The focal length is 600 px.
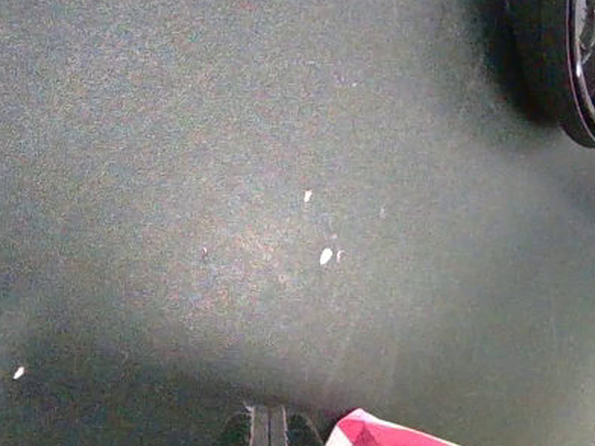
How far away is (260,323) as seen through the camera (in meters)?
0.149

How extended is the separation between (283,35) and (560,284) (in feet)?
0.510

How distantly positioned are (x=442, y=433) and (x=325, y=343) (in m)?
0.066

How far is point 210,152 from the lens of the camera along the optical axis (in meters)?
0.136

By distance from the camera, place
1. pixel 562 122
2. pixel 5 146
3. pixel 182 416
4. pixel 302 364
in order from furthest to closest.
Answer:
pixel 562 122 > pixel 302 364 > pixel 182 416 > pixel 5 146

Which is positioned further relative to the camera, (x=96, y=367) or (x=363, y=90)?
(x=363, y=90)

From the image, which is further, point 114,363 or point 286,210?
point 286,210

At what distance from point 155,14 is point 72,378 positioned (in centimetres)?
7.8

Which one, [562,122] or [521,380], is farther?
[521,380]

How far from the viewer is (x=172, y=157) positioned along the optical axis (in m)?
0.130

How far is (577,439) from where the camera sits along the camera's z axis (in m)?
0.259

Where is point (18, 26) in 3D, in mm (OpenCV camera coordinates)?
(-52, -37, 108)

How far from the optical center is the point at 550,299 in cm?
23.2

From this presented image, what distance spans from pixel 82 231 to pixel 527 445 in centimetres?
19.6

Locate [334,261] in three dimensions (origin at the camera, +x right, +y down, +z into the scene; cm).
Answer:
(1.0, 1.1, 16.2)

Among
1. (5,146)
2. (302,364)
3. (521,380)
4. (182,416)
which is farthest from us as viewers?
(521,380)

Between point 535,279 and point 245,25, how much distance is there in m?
0.147

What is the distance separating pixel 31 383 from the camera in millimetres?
115

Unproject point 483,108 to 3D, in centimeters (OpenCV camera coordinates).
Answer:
(5.9, -3.7, 19.5)

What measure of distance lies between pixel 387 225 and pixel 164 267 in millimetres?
70

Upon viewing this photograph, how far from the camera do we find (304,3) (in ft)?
0.484

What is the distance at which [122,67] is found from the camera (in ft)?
0.398

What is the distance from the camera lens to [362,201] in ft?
0.545
